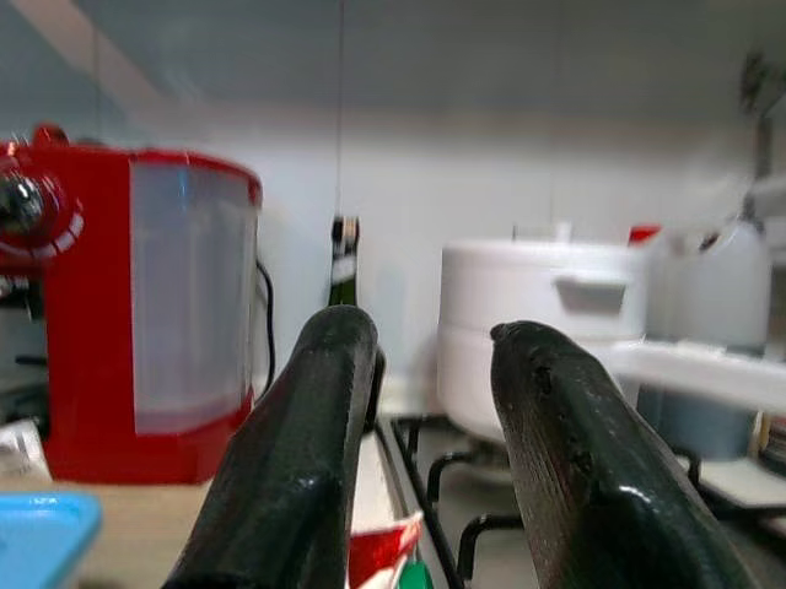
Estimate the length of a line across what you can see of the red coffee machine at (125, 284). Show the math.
Physical span: about 27.0 cm
Opposite edges: (117, 481), (131, 151)
Span in the image = sqrt((131 - 117)^2 + (481 - 151)^2) = 330 px
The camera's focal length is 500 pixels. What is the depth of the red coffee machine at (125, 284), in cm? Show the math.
Depth = focal length * physical span / span in the image = 500 * 27.0 / 330 = 40.9 cm
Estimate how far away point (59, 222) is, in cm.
38.6
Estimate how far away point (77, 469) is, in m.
0.402
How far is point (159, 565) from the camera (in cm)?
31.5
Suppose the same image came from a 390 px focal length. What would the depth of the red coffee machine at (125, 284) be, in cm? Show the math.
Depth = focal length * physical span / span in the image = 390 * 27.0 / 330 = 31.9 cm
